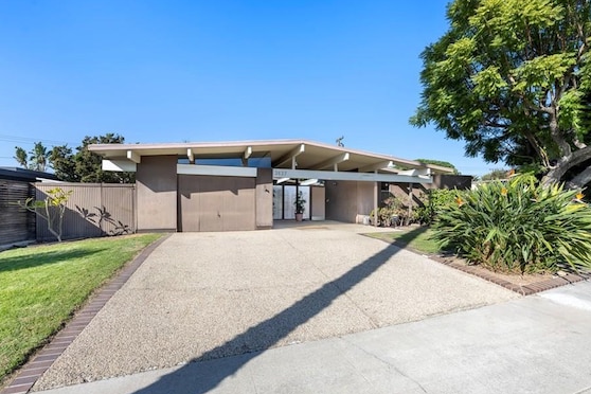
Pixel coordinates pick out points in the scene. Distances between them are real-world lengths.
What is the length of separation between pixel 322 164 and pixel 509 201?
10.2 metres

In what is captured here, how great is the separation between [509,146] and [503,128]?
2678mm

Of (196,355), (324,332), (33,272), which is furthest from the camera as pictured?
(33,272)

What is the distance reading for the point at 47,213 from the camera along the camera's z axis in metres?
10.1

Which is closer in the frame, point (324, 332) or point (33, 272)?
point (324, 332)

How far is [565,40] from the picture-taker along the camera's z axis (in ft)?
32.9

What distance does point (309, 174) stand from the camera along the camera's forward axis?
487 inches

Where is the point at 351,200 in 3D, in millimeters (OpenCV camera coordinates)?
(3125, 220, 16087)

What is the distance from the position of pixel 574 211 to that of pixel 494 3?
725 centimetres

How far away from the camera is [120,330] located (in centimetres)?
336

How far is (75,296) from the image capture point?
13.7 ft

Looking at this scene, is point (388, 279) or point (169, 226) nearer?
point (388, 279)

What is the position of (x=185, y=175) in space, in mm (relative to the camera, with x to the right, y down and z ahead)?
(-4195, -825, 11400)

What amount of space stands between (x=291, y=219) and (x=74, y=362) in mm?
15181

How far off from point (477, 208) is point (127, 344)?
685 cm

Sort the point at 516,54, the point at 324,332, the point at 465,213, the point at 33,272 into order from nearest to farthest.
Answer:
1. the point at 324,332
2. the point at 33,272
3. the point at 465,213
4. the point at 516,54

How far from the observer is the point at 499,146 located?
14.3 m

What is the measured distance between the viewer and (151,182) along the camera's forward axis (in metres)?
10.9

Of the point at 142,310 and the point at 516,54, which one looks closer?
the point at 142,310

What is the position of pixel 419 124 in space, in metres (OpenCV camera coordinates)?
(5.73, -3.31, 13.23)

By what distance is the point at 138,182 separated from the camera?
10.8 metres

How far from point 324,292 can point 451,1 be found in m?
13.0

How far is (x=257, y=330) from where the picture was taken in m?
3.45
